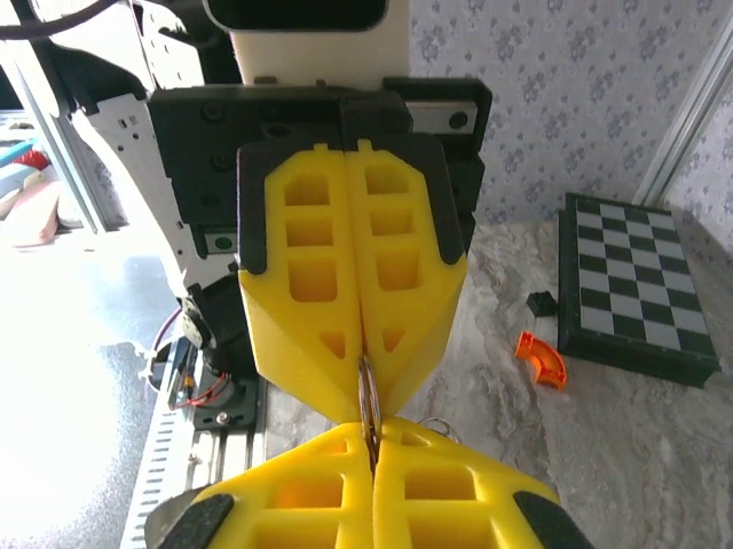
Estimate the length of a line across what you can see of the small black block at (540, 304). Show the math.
True span ≈ 4.1 cm
Opposite edges: (528, 304), (557, 304)
Apparent span = 557 - 528 = 29 px
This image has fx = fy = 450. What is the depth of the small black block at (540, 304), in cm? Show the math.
Depth = focal length · true span / apparent span = 450 · 4.1 / 29 = 63.6 cm
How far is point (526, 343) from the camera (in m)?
0.588
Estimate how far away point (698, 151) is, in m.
0.777
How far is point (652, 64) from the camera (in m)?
0.708
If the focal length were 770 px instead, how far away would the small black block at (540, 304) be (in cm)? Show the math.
Depth = focal length · true span / apparent span = 770 · 4.1 / 29 = 108.9 cm
